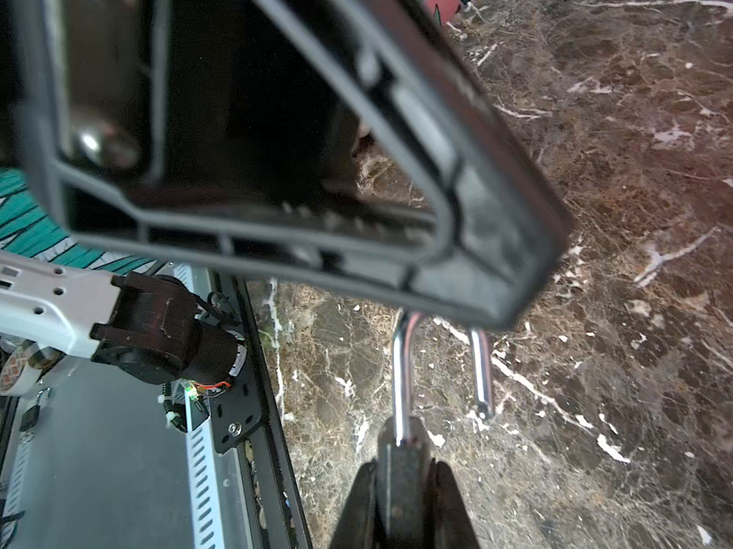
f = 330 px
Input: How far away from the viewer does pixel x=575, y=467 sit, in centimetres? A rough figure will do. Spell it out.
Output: Twenty-two centimetres
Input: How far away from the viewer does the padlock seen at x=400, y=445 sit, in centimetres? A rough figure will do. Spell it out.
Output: Seven centimetres
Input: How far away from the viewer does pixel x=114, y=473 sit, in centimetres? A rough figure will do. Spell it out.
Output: Forty-seven centimetres
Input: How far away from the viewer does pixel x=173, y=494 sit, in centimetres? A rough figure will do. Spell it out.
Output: Forty centimetres
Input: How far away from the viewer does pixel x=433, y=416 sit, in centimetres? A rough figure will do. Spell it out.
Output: Twenty-eight centimetres
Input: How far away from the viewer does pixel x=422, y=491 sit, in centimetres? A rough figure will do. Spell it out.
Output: Seven centimetres
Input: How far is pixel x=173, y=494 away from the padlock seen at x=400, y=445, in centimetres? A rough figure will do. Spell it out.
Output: Forty-five centimetres
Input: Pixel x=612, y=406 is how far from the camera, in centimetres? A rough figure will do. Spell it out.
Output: Twenty-two centimetres
